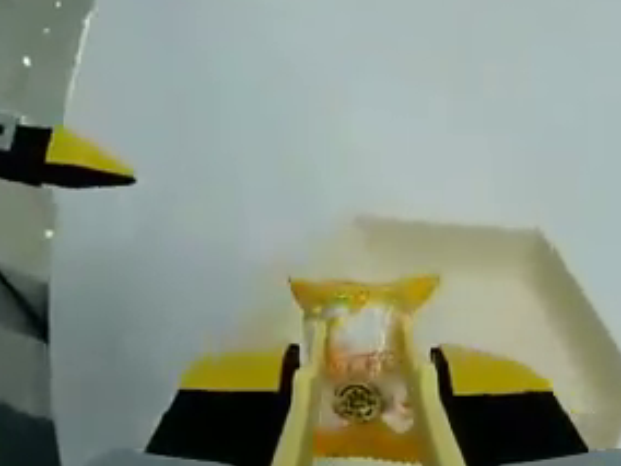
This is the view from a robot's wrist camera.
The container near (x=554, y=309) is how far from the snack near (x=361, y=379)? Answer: It's about 16.9 centimetres.
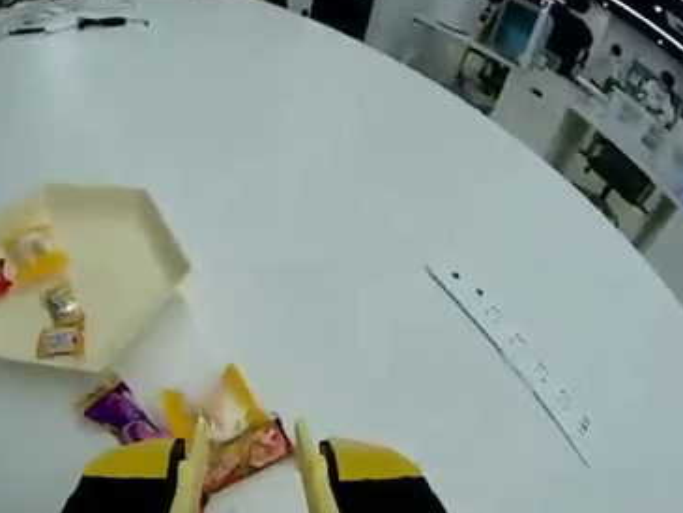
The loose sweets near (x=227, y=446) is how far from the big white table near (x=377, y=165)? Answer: It's about 44.1 centimetres.
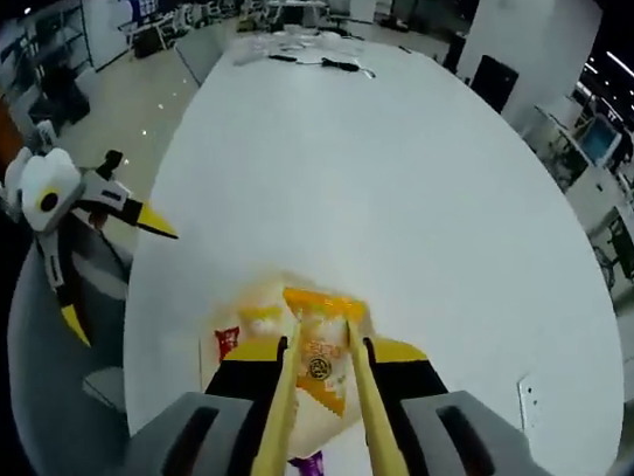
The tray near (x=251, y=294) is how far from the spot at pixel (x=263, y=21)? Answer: It's about 539.8 centimetres.
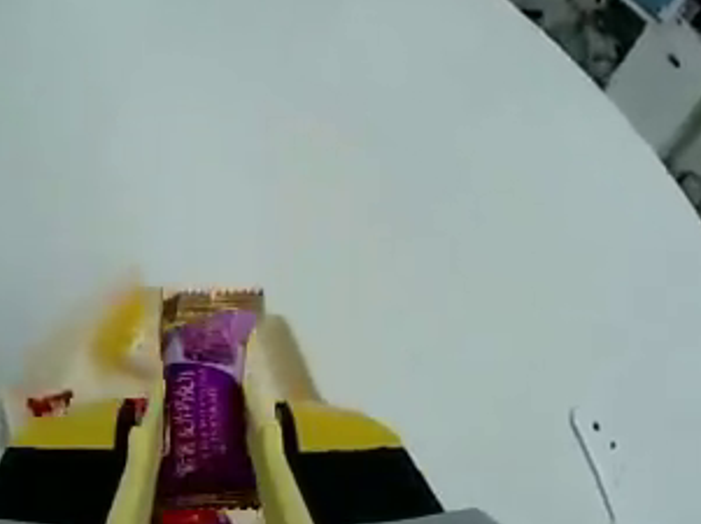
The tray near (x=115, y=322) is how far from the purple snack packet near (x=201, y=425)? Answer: It's about 22.5 centimetres.
